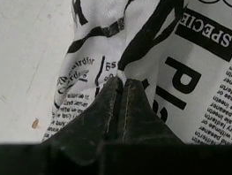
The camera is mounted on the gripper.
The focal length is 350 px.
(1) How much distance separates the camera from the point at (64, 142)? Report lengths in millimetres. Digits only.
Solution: 83
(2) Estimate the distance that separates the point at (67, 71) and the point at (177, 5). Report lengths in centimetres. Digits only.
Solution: 6.7
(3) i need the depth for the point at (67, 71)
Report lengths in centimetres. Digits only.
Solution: 18.2
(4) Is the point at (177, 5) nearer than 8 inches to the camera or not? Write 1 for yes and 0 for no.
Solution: 1
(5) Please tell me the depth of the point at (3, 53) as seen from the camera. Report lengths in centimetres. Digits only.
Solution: 24.0
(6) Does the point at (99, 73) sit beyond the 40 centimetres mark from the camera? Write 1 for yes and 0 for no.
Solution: 0
